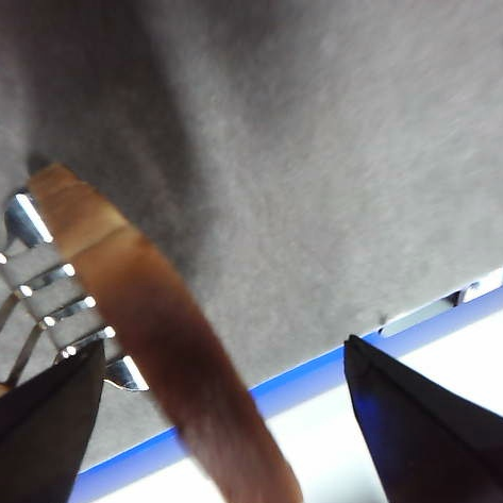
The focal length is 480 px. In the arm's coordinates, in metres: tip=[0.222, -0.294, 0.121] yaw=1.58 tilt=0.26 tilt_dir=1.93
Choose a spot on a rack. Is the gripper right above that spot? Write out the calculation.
Rack: pixel (5, 320)
Where the gripper would land: (225, 353)
Error right in the image ~ -0.077 m
Error up in the image ~ -0.026 m (as if seen from straight overhead; perspective puts the point's pixel above the landing spot)
Image right, in the arm's axes = (cos(yaw), sin(yaw)) = (cos(1.58), sin(1.58)) = (-0.009, 1.000)
Image up, in the arm's axes = (-sin(yaw), cos(yaw)) = (-1.000, -0.009)
Move = error right * image right + error up * image up = -0.077 * (-0.009, 1.000) + (-0.026) * (-1.000, -0.009) = (0.027, -0.077) m
Target = tip + move = (0.222, -0.294) + (0.027, -0.077) = (0.249, -0.371) m
Length of the move = sqrt(0.027**2 + (-0.077)**2) = 0.082 m
Lined up (within 0.02 m)? 0.082 >= 0.02, so no
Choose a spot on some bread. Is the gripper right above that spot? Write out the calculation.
Bread: pixel (165, 320)
Where the gripper would land: (225, 353)
Error right in the image ~ -0.019 m
Error up in the image ~ 0.020 m
Image right, in the arm's axes = (cos(yaw), sin(yaw)) = (cos(1.58), sin(1.58)) = (-0.009, 1.000)
Image up, in the arm's axes = (-sin(yaw), cos(yaw)) = (-1.000, -0.009)
Move = error right * image right + error up * image up = -0.019 * (-0.009, 1.000) + 0.020 * (-1.000, -0.009) = (-0.020, -0.019) m
Target = tip + move = (0.222, -0.294) + (-0.020, -0.019) = (0.202, -0.313) m
Length of the move = sqrt((-0.020)**2 + (-0.019)**2) = 0.028 m
Lined up (within 0.02 m)? 0.028 >= 0.02, so no
